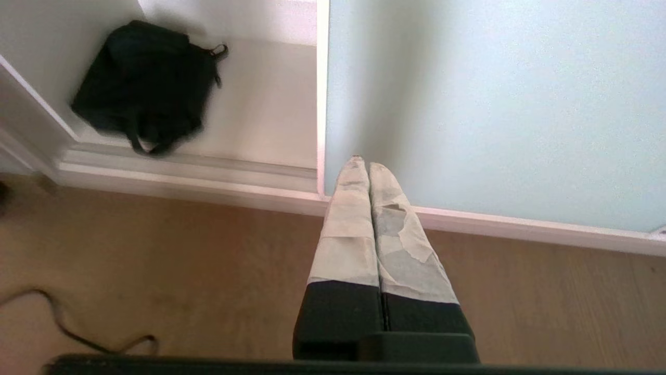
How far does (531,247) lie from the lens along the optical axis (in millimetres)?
926

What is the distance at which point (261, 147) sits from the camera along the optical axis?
91.3 centimetres

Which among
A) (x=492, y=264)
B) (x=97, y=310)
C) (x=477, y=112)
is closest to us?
(x=477, y=112)

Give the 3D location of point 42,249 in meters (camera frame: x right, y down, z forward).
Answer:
(-0.716, 0.147, 0.812)

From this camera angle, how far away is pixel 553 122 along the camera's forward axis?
55.6 centimetres

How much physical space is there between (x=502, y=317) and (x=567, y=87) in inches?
22.43

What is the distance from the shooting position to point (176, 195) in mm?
894

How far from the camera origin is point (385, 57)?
0.480 m

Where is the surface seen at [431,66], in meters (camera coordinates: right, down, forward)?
(0.141, -0.179, 0.485)

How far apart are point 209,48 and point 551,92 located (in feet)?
3.237

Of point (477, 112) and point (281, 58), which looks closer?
point (477, 112)

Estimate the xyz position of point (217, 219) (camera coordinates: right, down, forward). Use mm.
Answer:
(-311, 78, 883)

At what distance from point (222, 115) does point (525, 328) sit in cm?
96.8

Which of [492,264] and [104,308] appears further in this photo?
[492,264]

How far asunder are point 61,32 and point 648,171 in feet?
4.336

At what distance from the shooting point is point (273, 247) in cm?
85.5

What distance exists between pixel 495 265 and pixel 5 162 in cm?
125.7

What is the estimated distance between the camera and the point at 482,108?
54.3 cm

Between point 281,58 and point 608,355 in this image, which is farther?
point 281,58

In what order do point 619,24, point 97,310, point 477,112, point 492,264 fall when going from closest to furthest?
1. point 619,24
2. point 477,112
3. point 97,310
4. point 492,264

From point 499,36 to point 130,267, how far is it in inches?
35.00

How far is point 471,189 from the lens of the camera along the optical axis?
749 mm

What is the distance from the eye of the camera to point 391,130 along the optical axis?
2.015ft
